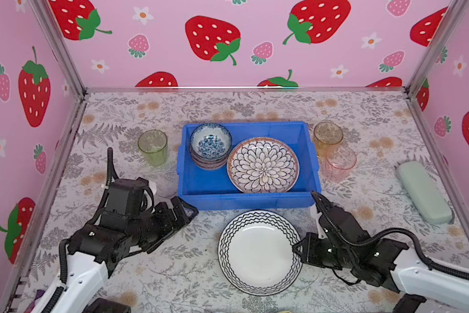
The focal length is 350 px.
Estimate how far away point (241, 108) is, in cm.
119.0
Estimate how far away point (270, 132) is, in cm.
104.3
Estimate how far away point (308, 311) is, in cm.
79.6
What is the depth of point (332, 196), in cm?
98.1
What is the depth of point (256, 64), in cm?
119.6
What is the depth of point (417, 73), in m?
1.22
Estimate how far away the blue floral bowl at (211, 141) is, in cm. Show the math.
Real size ≈ 10.7 cm
Opposite edges: (211, 122), (211, 160)
Size in the image = 160 - 122 = 38 px
Distance from the camera = focal length * real size / size in the image = 350 * 10.7 / 38 = 98.6 cm
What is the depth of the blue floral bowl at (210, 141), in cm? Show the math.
Real size ≈ 11.4 cm
Opposite edges: (190, 141), (231, 141)
Size in the image = 231 - 190 = 41 px
Distance from the camera = focal length * real size / size in the image = 350 * 11.4 / 41 = 97.3 cm
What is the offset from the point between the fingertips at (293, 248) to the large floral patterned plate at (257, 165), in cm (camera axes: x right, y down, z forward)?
-7.4, -18.3, 16.9
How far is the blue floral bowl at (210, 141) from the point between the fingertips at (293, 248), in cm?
36.4
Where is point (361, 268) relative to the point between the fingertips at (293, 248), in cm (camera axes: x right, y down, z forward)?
8.3, -4.1, -21.8
